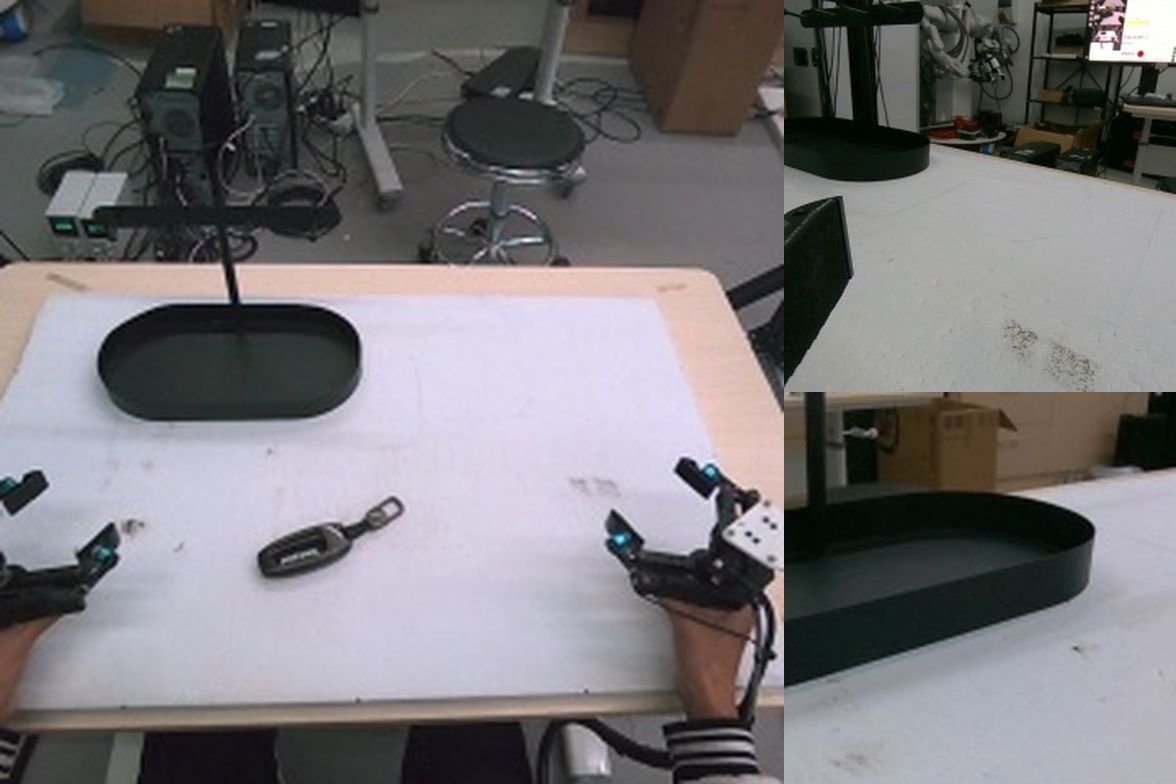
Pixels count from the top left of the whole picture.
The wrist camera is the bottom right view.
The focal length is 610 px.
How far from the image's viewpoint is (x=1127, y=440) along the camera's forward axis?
336.3 cm

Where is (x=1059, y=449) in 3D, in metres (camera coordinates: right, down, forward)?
(0.413, -0.727, 3.238)

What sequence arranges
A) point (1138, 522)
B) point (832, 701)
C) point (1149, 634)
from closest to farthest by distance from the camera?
point (832, 701), point (1149, 634), point (1138, 522)

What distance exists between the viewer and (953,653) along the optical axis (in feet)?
0.928

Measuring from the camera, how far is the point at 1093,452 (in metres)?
3.391

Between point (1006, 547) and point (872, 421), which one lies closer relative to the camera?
point (1006, 547)

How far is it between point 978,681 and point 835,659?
62 millimetres

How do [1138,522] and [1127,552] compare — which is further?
[1138,522]

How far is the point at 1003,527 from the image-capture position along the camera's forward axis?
1.485 feet

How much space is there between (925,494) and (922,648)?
0.607 ft

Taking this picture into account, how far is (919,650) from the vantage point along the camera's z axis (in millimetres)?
283

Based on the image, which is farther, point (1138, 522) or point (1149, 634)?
point (1138, 522)

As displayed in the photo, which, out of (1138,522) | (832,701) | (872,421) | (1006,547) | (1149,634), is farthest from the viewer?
(872,421)

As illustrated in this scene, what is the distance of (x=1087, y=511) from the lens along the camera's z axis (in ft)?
1.764

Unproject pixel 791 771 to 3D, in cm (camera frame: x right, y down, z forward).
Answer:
(-6.4, 6.2, 20.0)

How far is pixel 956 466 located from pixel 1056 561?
2035 millimetres

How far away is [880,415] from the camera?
244.5cm

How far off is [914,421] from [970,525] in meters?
1.926

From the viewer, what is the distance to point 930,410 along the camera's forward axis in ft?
7.213

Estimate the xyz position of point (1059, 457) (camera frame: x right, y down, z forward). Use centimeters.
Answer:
(41.5, -68.7, 325.8)

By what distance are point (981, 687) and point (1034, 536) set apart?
8.08 inches

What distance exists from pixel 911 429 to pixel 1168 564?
2027mm

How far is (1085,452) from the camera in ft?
11.001
